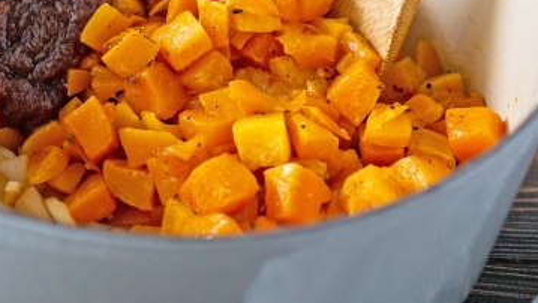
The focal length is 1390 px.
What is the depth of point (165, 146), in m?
0.43
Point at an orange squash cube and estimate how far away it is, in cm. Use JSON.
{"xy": [219, 186], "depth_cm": 39.9}
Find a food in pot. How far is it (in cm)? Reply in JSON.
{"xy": [215, 93], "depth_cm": 43.2}
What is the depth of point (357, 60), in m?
0.45
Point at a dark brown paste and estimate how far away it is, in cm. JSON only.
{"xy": [11, 8], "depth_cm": 46.4}
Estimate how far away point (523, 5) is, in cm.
42.6
